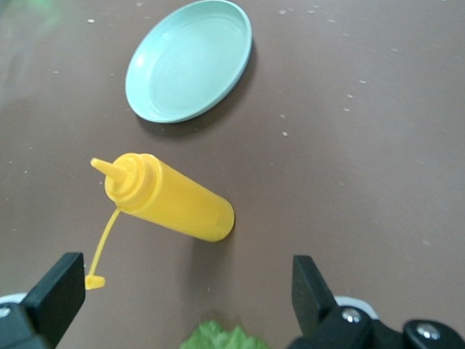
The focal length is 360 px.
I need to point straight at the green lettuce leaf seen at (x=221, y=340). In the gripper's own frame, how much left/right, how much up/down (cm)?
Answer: right by 1.7 / down by 13.6
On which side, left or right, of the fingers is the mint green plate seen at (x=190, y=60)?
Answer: left
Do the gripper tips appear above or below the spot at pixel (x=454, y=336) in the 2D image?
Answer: Above.
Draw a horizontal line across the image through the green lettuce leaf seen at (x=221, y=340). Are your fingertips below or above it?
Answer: Above.
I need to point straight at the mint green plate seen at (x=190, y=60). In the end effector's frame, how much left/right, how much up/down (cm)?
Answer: left by 2.1 / up by 12.4
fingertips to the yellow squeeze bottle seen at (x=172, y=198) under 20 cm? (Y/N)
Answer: Y.
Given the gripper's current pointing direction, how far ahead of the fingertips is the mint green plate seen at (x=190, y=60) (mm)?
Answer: 357
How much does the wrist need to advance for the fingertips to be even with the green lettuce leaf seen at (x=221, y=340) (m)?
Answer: 0.129
